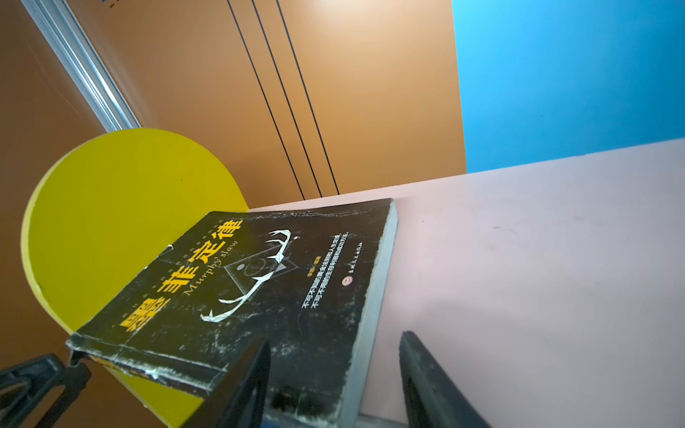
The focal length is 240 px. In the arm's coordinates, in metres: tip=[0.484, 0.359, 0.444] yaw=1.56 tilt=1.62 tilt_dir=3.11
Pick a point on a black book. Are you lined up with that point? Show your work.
Black book: at (284, 275)
Going straight down, the gripper lands at: (335, 351)
Offset right in the image ≈ -0.032 m
Offset up in the image ≈ 0.053 m
Image right, in the arm's axes = (cos(yaw), sin(yaw)) = (cos(1.56), sin(1.56)) = (0.011, 1.000)
Image up, in the arm's axes = (-sin(yaw), cos(yaw)) = (-1.000, 0.011)
Move = offset right · image right + offset up · image up = -0.032 · (0.011, 1.000) + 0.053 · (-1.000, 0.011) = (-0.053, -0.031) m
New position = tip + move = (0.484, 0.359) + (-0.053, -0.031) = (0.431, 0.328) m
Distance to move = √((-0.053)² + (-0.031)²) = 0.061 m
Lined up (within 0.02 m)? 0.061 ≥ 0.02, so no
